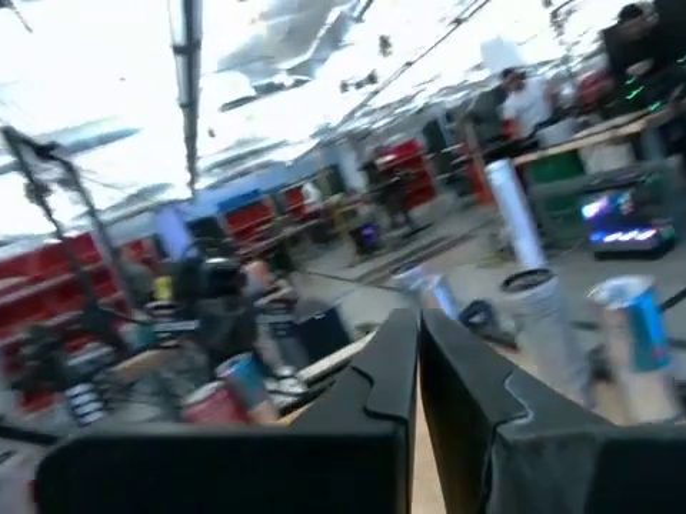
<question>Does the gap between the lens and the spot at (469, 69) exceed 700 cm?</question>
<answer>No.</answer>
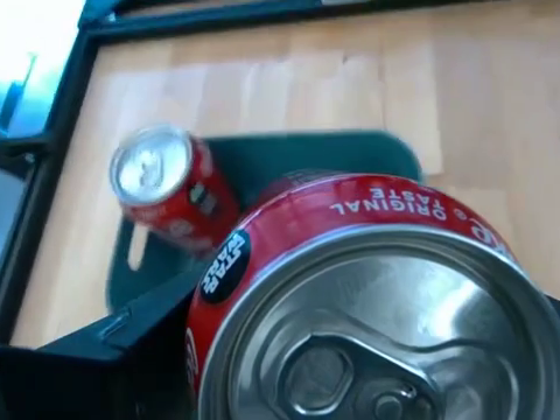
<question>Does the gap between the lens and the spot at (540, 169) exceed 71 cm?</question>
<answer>No.</answer>
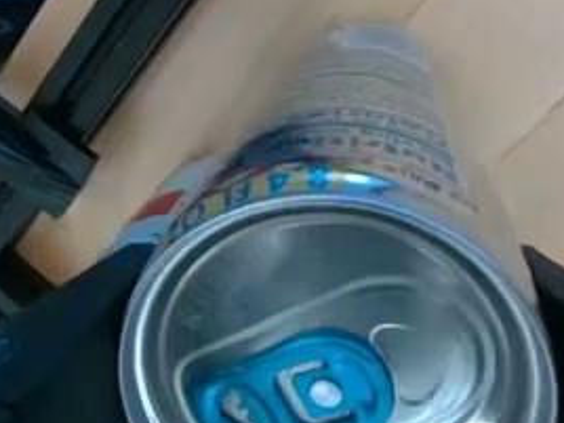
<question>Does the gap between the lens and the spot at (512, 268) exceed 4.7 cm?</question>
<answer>Yes.</answer>
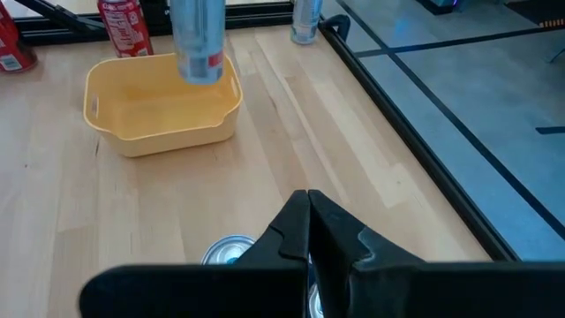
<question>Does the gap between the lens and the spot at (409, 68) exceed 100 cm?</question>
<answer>Yes.</answer>
